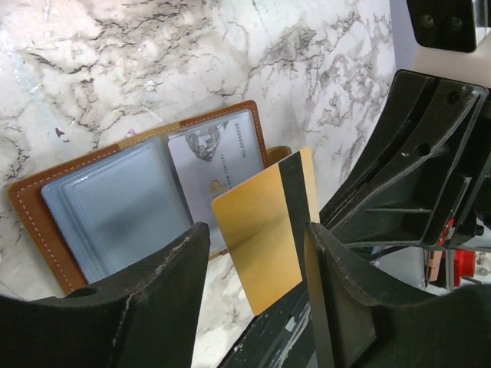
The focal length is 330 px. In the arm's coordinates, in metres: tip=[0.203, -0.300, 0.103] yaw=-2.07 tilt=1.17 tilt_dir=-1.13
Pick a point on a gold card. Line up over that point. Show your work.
Gold card: pixel (265, 210)
Going straight down, the gripper lands at: (250, 229)
Error right in the picture ≈ 0.005 m
Error up in the picture ≈ 0.008 m
Picture right, in the arm's axes = (cos(yaw), sin(yaw)) = (cos(-2.07), sin(-2.07)) = (-0.479, -0.878)
Picture up, in the arm's axes = (-sin(yaw), cos(yaw)) = (0.878, -0.479)
Move = error right · picture right + error up · picture up = 0.005 · (-0.479, -0.878) + 0.008 · (0.878, -0.479) = (0.005, -0.008) m
New position = tip + move = (0.203, -0.300) + (0.005, -0.008) = (0.208, -0.308) m
Distance to move = √(0.005² + (-0.008)²) = 0.009 m
Lined up before moving (within 0.02 m)? 0.009 < 0.02, so yes
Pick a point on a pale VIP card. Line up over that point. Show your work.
Pale VIP card: pixel (215, 149)
Going straight down, the gripper lands at: (250, 229)
Error right in the picture ≈ 0.043 m (measured parallel to the ground, though from here the point appears left of the landing spot)
Error up in the picture ≈ 0.042 m
Picture right, in the arm's axes = (cos(yaw), sin(yaw)) = (cos(-2.07), sin(-2.07)) = (-0.479, -0.878)
Picture up, in the arm's axes = (-sin(yaw), cos(yaw)) = (0.878, -0.479)
Move = error right · picture right + error up · picture up = 0.043 · (-0.479, -0.878) + 0.042 · (0.878, -0.479) = (0.016, -0.058) m
New position = tip + move = (0.203, -0.300) + (0.016, -0.058) = (0.219, -0.358) m
Distance to move = √(0.016² + (-0.058)²) = 0.060 m
Lined up before moving (within 0.02 m)? 0.060 ≥ 0.02, so no
